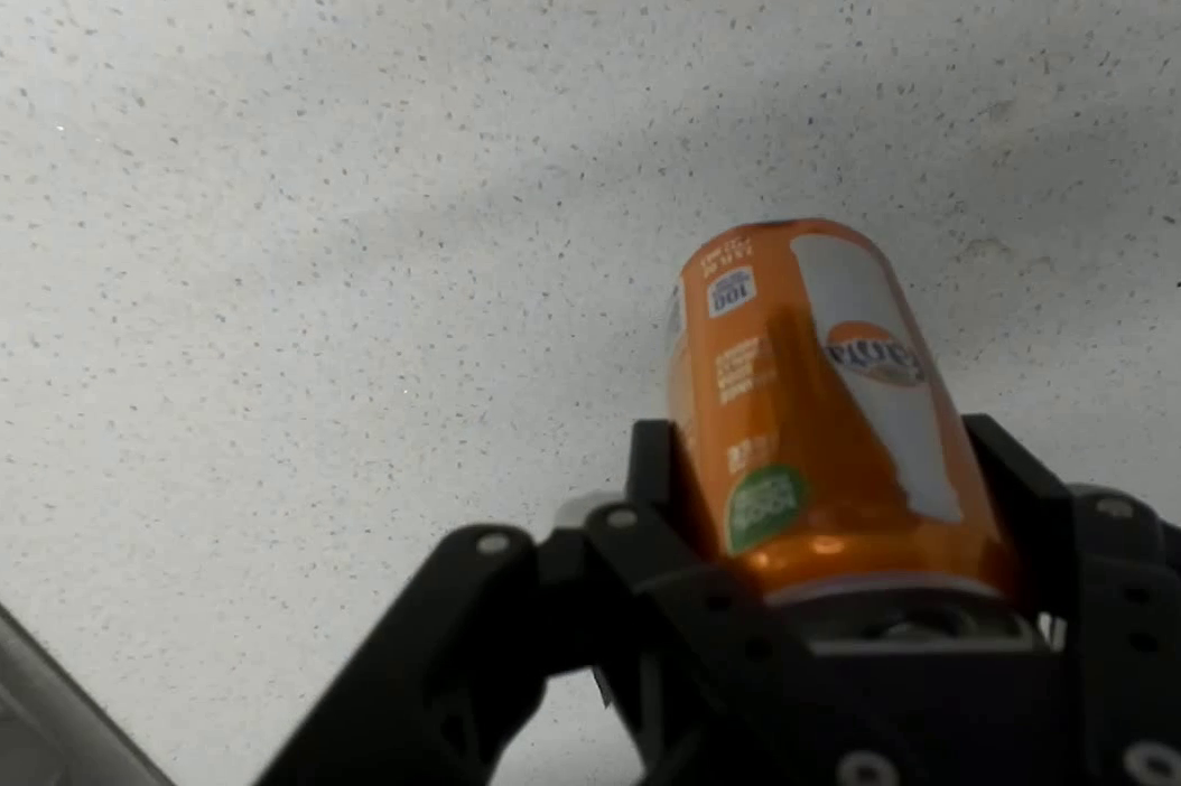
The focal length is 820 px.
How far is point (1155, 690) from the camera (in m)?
0.078
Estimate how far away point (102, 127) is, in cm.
31.6
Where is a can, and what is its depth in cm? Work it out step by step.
Position in the image: (807, 405)
Edge pixels: (686, 473), (941, 382)
Size in pixels = √((941 − 686)² + (473 − 382)²) = 271 px
True size ≈ 4.9 cm
Depth = focal length × true size / size in pixels = 820 × 4.9 / 271 = 14.8 cm
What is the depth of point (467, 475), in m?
0.411
